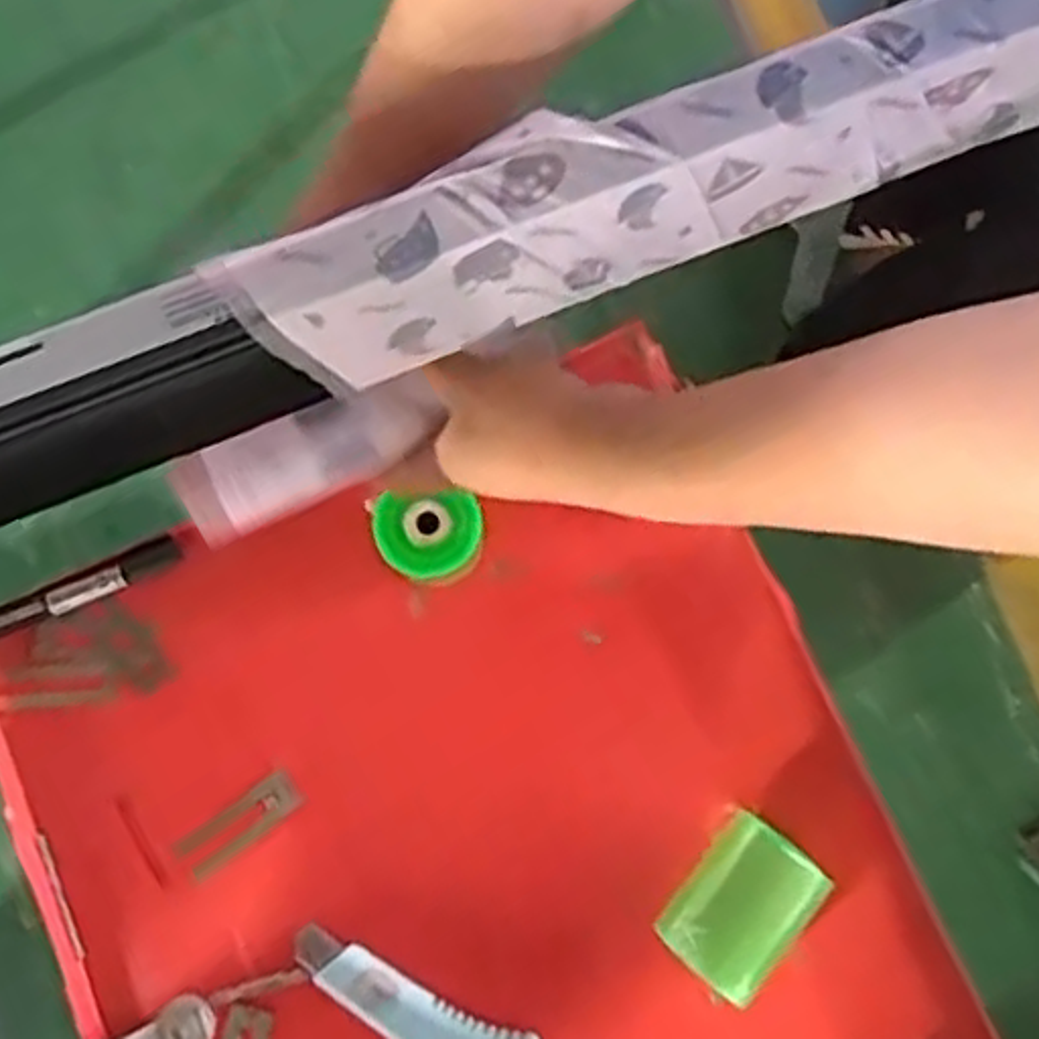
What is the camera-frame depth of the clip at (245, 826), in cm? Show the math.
Edge pixels: (187, 865), (296, 785)
Real size parallel to the image plane ≈ 8.0 cm
Apparent size = sqrt((296 - 187)^2 + (865 - 785)^2) = 135 px
Focal length ≈ 1130 px
Depth = focal length * real size / apparent size = 1130 * 8.0 / 135 = 67.0 cm
